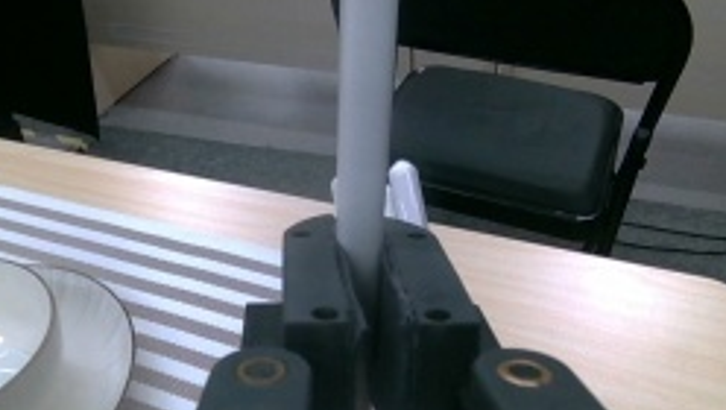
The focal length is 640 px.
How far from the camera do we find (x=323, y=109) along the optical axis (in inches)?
78.74

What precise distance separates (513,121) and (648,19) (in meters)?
0.36

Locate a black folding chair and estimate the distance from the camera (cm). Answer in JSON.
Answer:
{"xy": [540, 68], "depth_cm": 85.1}

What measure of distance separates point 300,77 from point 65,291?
6.064 feet

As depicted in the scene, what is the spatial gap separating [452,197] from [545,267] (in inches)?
20.27

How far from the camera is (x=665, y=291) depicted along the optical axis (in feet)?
1.45

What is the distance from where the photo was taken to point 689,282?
45.0 centimetres

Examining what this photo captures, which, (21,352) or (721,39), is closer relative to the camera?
(21,352)

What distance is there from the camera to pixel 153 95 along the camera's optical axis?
6.806ft

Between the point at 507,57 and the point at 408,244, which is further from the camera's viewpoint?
the point at 507,57

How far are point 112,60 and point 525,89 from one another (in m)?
1.38

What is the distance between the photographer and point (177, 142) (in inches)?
72.44

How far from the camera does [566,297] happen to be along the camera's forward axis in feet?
1.43

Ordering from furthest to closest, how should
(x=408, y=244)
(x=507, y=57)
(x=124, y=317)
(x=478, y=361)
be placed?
(x=507, y=57)
(x=124, y=317)
(x=408, y=244)
(x=478, y=361)

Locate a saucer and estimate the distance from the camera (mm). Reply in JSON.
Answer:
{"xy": [74, 388], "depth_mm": 353}

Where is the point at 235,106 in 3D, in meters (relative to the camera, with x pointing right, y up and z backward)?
(-0.408, 0.312, -2.007)

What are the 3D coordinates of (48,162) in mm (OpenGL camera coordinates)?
(-284, 39, -548)

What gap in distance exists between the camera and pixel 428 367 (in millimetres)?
76

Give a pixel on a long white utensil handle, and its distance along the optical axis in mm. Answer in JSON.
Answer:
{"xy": [370, 57], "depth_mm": 85}

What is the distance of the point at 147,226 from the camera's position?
1.570 feet
